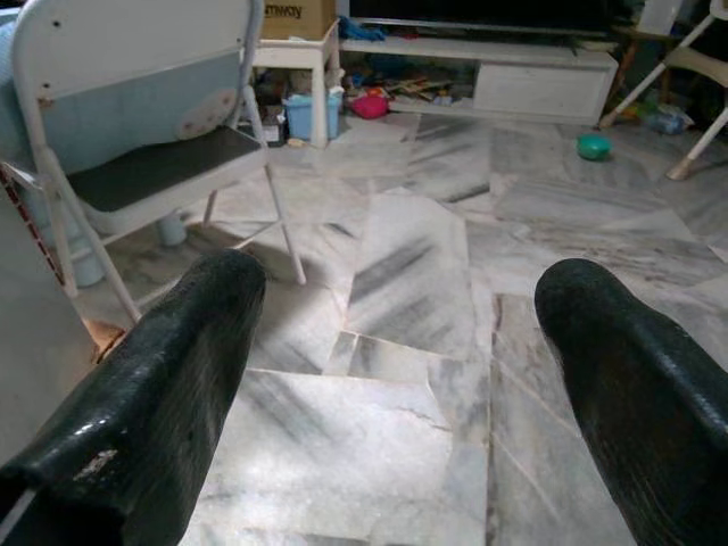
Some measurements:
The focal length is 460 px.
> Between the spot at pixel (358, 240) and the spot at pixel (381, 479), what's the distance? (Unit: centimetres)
72.8 centimetres
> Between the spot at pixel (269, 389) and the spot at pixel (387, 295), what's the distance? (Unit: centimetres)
39.9 centimetres
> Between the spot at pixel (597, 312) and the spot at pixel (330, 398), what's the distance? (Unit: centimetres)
94.1 centimetres
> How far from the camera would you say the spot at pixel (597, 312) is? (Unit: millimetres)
82 millimetres
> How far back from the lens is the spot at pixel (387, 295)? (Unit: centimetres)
121.9 centimetres
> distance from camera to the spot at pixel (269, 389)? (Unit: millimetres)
992 millimetres
